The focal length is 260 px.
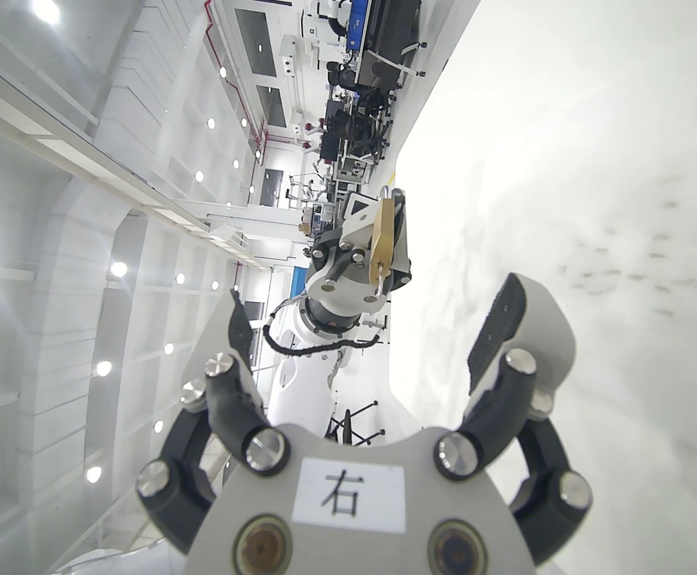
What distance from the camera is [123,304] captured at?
3303mm

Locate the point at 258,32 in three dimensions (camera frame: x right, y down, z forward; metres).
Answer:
(-1.723, -4.268, 4.455)

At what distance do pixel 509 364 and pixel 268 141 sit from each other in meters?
6.67

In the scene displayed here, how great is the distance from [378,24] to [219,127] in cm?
378.4

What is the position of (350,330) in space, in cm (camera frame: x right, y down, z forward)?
(-0.2, 6.5, 28.1)

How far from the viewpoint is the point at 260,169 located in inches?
227.70

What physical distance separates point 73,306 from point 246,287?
379.2cm

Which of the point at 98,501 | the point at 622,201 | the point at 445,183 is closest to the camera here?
the point at 622,201

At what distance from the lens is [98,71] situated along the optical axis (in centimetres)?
243.7

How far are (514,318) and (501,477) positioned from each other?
0.787 feet

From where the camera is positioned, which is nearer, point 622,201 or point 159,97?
point 622,201

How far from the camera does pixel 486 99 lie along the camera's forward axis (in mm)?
298

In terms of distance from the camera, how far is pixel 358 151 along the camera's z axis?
464.8 centimetres

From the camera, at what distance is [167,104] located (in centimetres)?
330.1

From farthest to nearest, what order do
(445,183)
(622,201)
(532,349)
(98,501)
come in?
(98,501)
(445,183)
(622,201)
(532,349)

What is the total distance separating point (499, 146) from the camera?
26.8cm

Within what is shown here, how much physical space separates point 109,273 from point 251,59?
15.559 ft

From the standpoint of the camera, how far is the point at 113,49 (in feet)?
8.26

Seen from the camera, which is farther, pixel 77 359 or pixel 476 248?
pixel 77 359

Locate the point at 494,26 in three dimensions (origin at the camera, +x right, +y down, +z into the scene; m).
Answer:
(0.165, -0.286, 0.289)

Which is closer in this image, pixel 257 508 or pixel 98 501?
pixel 257 508

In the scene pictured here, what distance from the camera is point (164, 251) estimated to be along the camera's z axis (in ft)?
13.27

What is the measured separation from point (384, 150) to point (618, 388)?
481.5cm
